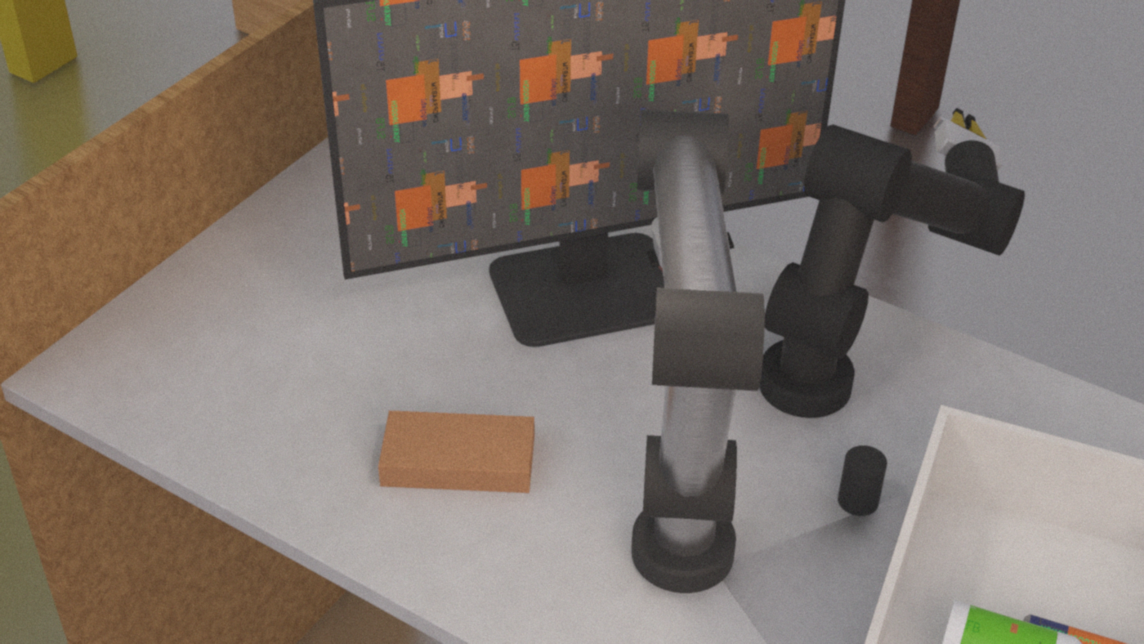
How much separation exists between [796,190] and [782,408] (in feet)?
0.999

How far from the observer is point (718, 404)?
4.512 ft

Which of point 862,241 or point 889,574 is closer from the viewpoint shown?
point 889,574

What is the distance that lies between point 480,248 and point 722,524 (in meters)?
0.460

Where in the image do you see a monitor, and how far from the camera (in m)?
(556,134), 1.801 m

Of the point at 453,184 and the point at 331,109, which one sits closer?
the point at 331,109

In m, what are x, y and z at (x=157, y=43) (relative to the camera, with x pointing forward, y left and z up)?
(4.101, 1.073, 0.720)

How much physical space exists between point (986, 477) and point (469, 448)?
1.823 feet

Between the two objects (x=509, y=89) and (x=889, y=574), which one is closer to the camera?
(x=889, y=574)

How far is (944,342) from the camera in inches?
75.35

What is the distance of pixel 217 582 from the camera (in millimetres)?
2408

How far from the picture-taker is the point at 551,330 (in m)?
1.907

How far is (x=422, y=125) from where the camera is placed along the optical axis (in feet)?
5.707

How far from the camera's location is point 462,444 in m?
1.733

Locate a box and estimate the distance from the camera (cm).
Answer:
(457, 451), 172.4 cm

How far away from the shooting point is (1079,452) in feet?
5.308

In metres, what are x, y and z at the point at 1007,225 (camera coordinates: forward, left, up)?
(1.881, -0.517, 0.115)

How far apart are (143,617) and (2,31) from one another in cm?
213.4

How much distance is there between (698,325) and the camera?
4.245ft
